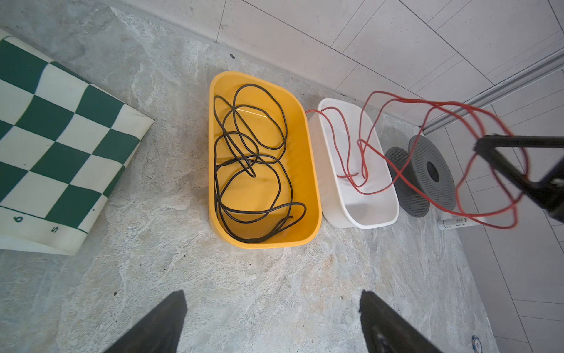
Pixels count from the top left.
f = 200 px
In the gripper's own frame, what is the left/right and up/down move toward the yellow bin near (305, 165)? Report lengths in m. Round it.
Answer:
0.06 meters right, 0.03 meters down
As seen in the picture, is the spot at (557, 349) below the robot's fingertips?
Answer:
Yes
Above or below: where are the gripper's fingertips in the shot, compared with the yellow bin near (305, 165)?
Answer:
Below
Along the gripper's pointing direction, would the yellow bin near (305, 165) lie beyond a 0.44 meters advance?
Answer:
No
